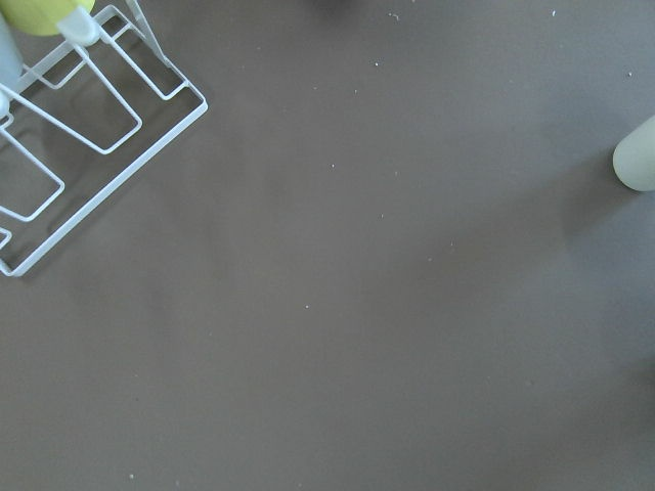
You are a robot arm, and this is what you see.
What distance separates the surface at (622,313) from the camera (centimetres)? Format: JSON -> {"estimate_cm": 48.8}
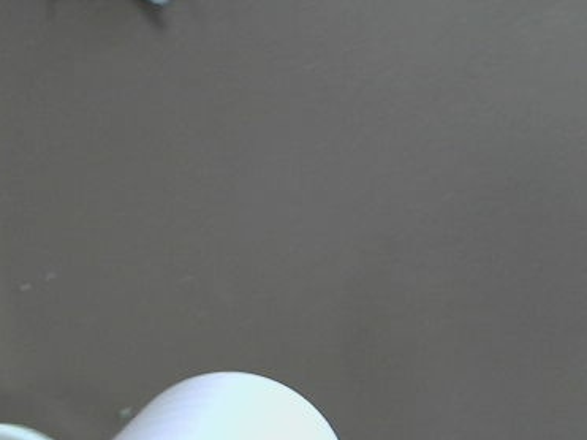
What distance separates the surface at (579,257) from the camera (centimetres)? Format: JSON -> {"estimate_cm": 23.1}
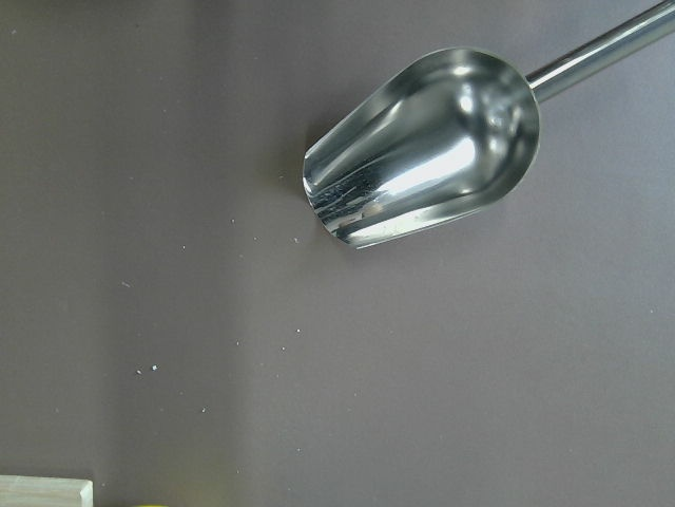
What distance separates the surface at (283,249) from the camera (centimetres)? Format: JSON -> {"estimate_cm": 33.1}
